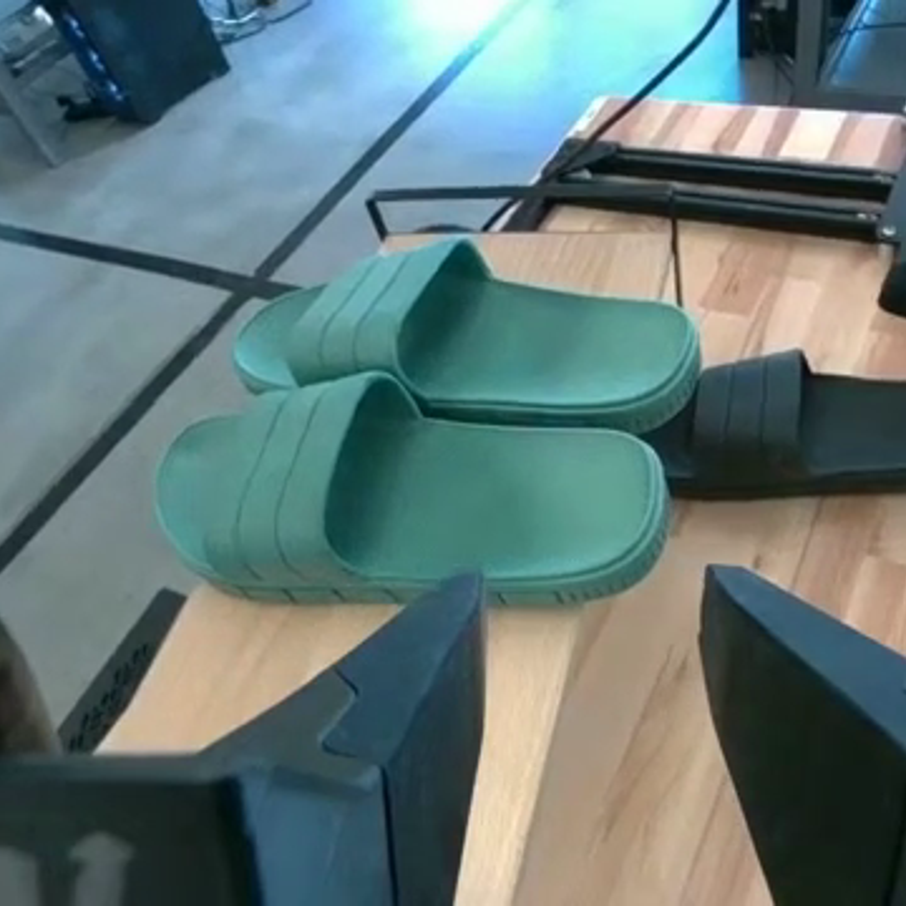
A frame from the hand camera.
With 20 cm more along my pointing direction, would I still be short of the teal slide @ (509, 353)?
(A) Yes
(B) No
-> A
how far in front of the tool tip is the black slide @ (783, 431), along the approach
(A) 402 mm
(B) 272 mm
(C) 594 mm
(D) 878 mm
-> A
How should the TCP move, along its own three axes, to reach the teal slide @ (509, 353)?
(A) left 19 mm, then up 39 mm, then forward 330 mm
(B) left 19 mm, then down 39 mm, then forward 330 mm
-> B
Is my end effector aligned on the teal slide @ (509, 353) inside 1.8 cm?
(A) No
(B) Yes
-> A
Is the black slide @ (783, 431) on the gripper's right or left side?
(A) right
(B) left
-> A
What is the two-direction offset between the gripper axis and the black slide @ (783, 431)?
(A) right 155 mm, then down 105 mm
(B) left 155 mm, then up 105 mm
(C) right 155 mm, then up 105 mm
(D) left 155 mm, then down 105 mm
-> A
